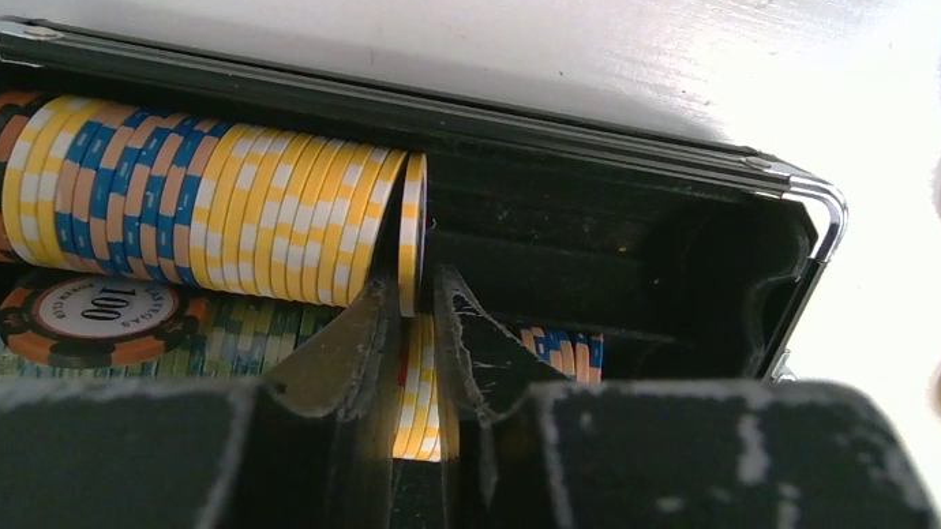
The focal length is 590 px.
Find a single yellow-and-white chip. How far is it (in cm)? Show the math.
Position in the image: (412, 216)
Endpoints: (408, 315), (416, 155)
Size in the image = sqrt((416 - 408)^2 + (315 - 155)^2) = 160 px
Real size: about 3.7 cm
Depth = focal length * real size / size in the image = 590 * 3.7 / 160 = 13.6 cm
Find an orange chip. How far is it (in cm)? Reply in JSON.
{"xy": [100, 311], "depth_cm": 12.3}
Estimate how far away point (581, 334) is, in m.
0.162
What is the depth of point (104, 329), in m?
0.118
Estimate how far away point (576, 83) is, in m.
0.160
